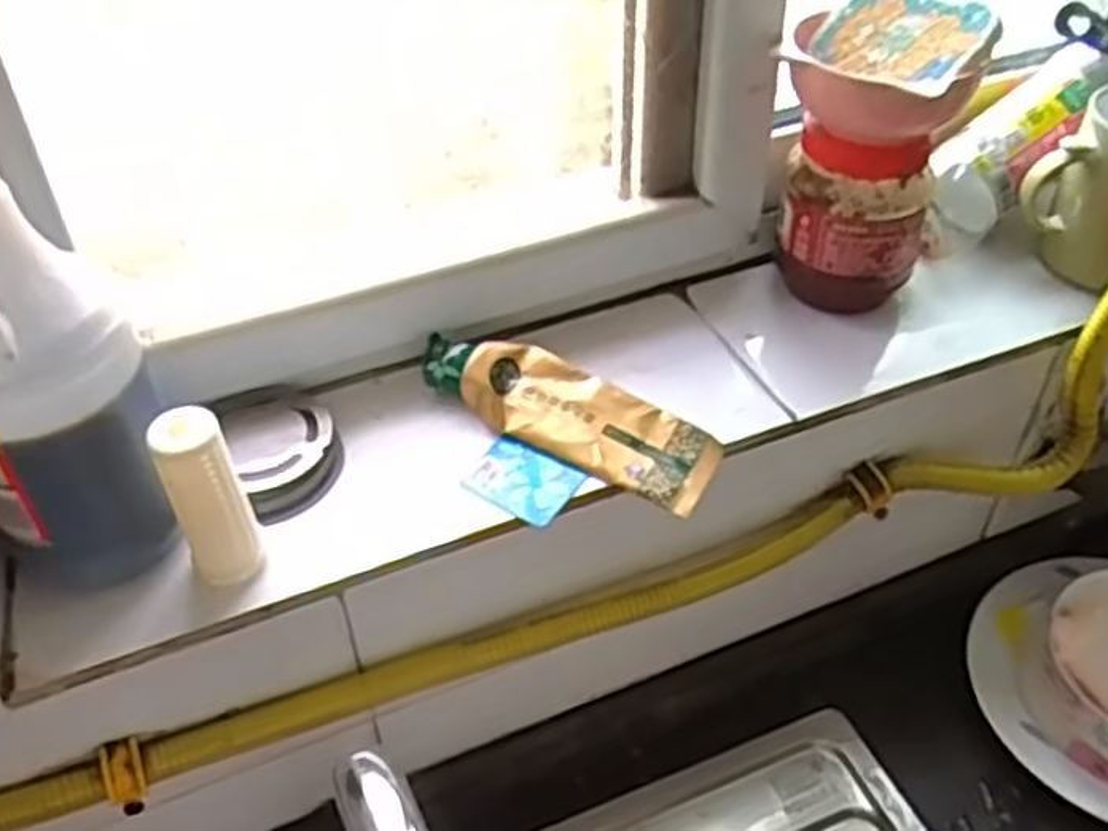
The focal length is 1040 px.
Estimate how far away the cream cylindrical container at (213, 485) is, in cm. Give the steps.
Edge pixels: (172, 408), (241, 583)
Actual span ≈ 8.4 cm
Apparent span = √((241 - 172)² + (583 - 408)²) = 188 px
Distance from the camera = focal length · actual span / apparent span = 1040 · 8.4 / 188 = 46.5 cm
